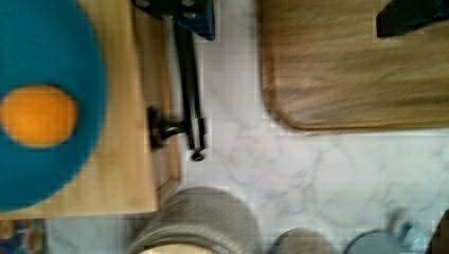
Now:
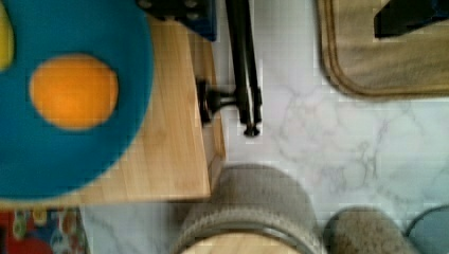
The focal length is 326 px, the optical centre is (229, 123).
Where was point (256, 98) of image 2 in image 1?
[202, 127]
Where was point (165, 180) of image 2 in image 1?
[117, 197]
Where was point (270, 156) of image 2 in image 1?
[221, 181]
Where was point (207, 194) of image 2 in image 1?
[154, 210]
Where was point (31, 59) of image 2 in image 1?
[5, 88]
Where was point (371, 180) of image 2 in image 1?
[309, 205]
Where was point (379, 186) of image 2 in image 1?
[318, 211]
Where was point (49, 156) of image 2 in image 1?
[13, 173]
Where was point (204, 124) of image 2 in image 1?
[155, 149]
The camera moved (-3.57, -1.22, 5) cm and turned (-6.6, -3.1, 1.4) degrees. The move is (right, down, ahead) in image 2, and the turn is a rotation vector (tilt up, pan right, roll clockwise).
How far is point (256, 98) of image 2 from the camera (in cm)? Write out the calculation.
In image 1: (202, 127)
Lens distortion: small
With the camera's turn undone = (202, 127) rotated by (6.6, 3.1, -1.4) degrees = (219, 90)
Parallax in x = 219 - 256 = -37 px
Pixels from centre = 219 - 229 = -10 px
Depth = (focal length × move right - pixels from centre × move ahead) / parallax = (326 × (-3.57) - (-10) × 5) / (-37) = (-1163.82 - (-50)) / (-37) = -1113.82 / (-37) = 30.1 cm
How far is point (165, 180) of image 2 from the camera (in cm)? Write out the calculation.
In image 1: (117, 197)
Lens distortion: small
With the camera's turn undone = (117, 197) rotated by (6.6, 3.1, -1.4) degrees = (140, 160)
Parallax in x = 140 - 165 = -25 px
Pixels from centre = 140 - 229 = -89 px
Depth = (focal length × move right - pixels from centre × move ahead) / parallax = (326 × (-3.57) - (-89) × 5) / (-25) = (-1163.82 - (-445)) / (-25) = -718.82 / (-25) = 28.8 cm
